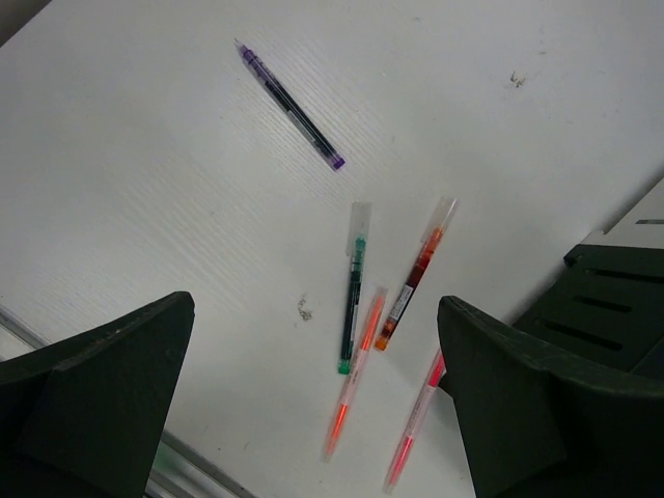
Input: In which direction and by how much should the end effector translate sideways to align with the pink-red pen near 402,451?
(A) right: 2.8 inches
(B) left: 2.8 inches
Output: (A) right: 2.8 inches
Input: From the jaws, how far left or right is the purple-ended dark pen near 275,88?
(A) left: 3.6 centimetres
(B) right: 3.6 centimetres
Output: (A) left: 3.6 centimetres
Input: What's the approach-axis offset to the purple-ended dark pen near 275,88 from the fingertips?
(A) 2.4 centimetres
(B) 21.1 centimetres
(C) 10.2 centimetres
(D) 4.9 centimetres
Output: (B) 21.1 centimetres
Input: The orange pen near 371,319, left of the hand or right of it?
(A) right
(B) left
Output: (A) right
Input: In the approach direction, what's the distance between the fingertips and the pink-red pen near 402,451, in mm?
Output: 10 millimetres
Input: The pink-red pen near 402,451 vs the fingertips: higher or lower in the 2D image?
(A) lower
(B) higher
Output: (A) lower
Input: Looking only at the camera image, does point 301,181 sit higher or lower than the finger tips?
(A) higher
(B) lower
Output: (A) higher
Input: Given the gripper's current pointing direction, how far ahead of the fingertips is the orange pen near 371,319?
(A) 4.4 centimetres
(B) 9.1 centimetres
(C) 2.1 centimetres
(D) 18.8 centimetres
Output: (B) 9.1 centimetres
